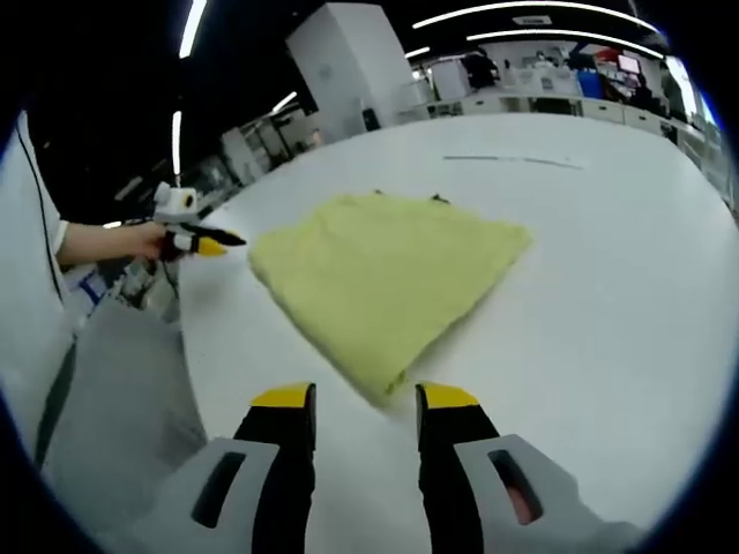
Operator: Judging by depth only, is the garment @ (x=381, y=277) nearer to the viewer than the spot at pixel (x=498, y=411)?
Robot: no
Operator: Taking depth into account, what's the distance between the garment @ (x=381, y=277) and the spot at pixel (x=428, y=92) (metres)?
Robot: 2.813 metres
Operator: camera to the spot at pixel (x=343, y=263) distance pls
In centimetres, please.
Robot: 25.6 centimetres
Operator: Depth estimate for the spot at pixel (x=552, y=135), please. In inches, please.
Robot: 14.9 inches
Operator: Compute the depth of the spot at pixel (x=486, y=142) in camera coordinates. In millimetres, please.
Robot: 447 millimetres
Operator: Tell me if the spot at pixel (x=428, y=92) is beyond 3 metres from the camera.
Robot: no
